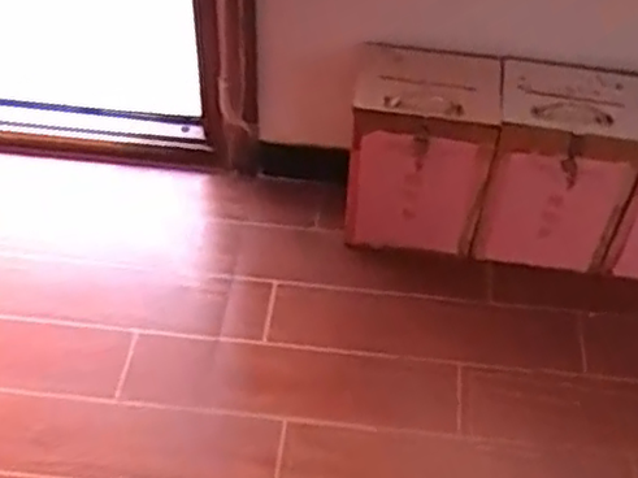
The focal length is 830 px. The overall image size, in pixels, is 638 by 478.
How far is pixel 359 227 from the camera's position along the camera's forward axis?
1.620m

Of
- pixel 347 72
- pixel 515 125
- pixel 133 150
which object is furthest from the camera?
pixel 133 150

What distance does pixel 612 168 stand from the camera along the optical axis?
144.0cm

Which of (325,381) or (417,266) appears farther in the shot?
(417,266)

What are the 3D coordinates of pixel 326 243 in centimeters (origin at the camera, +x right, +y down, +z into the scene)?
(1.6, 0.9, 164.6)

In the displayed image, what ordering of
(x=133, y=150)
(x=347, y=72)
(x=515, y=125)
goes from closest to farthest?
(x=515, y=125)
(x=347, y=72)
(x=133, y=150)

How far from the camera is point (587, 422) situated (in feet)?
4.684

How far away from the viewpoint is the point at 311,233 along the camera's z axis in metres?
1.648

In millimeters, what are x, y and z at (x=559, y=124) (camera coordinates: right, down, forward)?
(412, -197, 1408)

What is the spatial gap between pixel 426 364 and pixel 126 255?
679mm

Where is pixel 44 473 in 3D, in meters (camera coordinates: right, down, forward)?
(-0.433, 0.371, 1.336)

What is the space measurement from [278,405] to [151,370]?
240 mm

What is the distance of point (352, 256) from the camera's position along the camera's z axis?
5.379 feet

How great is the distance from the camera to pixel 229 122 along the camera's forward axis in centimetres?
167.8

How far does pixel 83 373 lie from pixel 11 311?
205mm

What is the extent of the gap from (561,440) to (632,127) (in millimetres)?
548

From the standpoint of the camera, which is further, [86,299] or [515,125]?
[86,299]

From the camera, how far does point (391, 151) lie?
1.461m

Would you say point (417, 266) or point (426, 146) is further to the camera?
point (417, 266)

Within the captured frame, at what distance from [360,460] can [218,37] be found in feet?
2.595

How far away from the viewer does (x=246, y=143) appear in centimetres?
171.4

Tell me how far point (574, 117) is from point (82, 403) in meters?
0.972

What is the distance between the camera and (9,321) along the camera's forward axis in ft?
5.023
